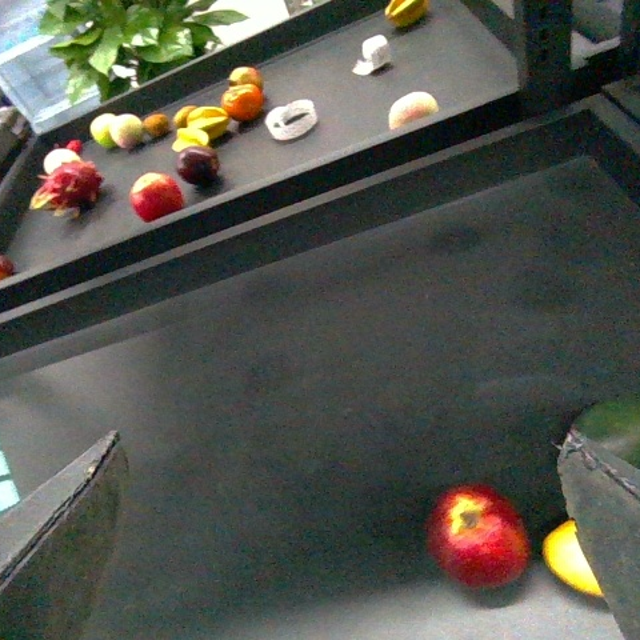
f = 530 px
the apple @ (478, 536) target offset from the gripper tips = right by 13.2 cm; down by 26.1 cm; forward by 18.6 cm
jaws-to-mango @ (566, 558) translation = right by 20.3 cm; down by 28.4 cm; forward by 18.4 cm
the dark green fruit @ (618, 428) offset left or right of the fingertips = right by 25.6 cm
gripper approach distance the dark green fruit @ (618, 428) = 25.1 cm
